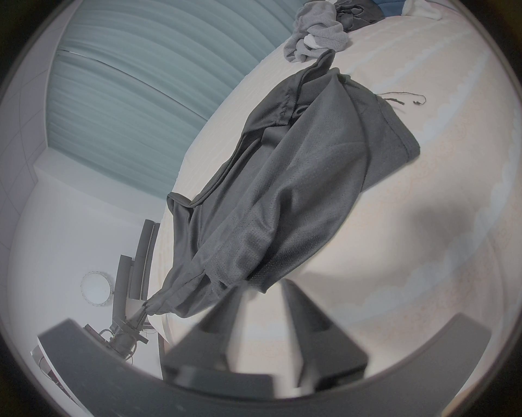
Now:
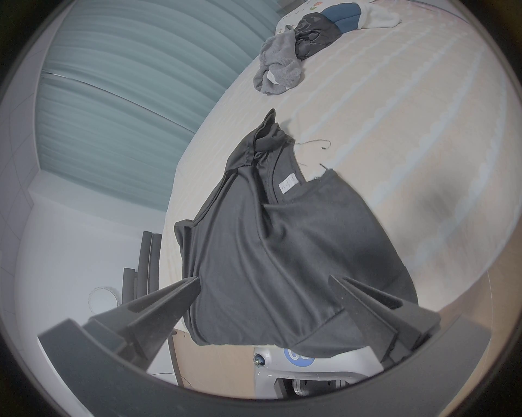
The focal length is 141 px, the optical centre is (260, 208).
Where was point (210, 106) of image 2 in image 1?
[226, 92]
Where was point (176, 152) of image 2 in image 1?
[187, 139]
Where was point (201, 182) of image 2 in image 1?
[208, 163]
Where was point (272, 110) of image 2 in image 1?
[330, 50]
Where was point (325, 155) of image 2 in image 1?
[422, 111]
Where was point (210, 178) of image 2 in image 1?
[219, 156]
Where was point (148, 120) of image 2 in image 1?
[160, 103]
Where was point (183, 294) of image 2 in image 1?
on the gripper
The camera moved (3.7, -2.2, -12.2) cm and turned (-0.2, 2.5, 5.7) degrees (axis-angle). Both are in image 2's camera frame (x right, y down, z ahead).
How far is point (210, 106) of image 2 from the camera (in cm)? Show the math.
In image 1: (226, 92)
Lens distortion: too large to triangulate
Depth by eye ≈ 121.7 cm
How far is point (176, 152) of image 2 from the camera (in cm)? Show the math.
In image 1: (187, 139)
Lens distortion: too large to triangulate
Depth by eye ≈ 152.4 cm
